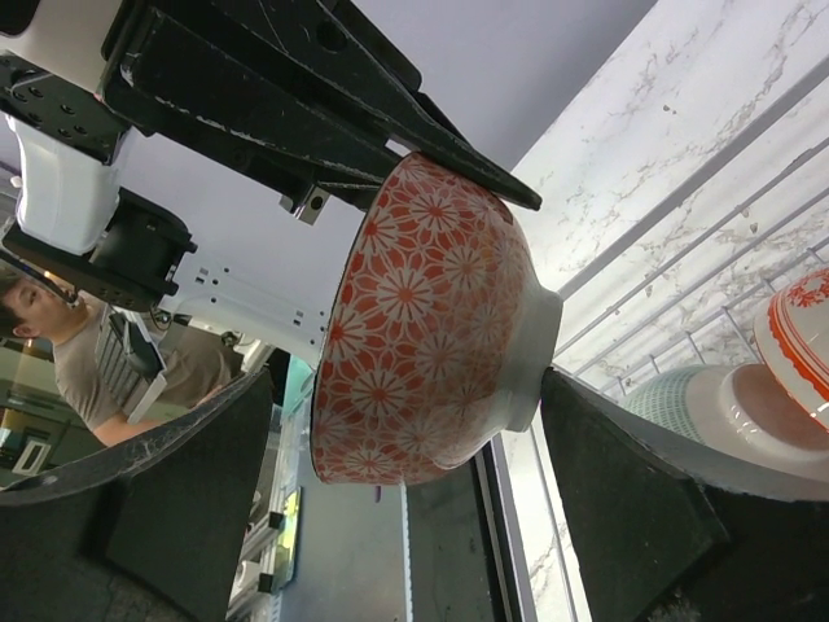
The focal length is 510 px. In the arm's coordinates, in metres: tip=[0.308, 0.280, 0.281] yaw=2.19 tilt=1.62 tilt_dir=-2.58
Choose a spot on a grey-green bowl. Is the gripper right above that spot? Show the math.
Grey-green bowl: pixel (700, 402)
Where the gripper would land: (819, 566)
Error right in the picture ≈ 0.021 m (as if seen from straight overhead; perspective puts the point's pixel left of the landing spot)
Error up in the picture ≈ 0.044 m
Picture right, in the arm's axes = (cos(yaw), sin(yaw)) = (cos(2.19), sin(2.19)) = (-0.580, 0.814)
Picture up, in the arm's axes = (-sin(yaw), cos(yaw)) = (-0.814, -0.580)
Move = error right × picture right + error up × picture up = 0.021 × (-0.580, 0.814) + 0.044 × (-0.814, -0.580) = (-0.048, -0.008) m
Goal = tip + move = (0.308, 0.280) + (-0.048, -0.008) = (0.260, 0.272) m
Distance to move = √((-0.048)² + (-0.008)²) = 0.049 m
Lined up (within 0.02 m)? 0.049 ≥ 0.02, so no
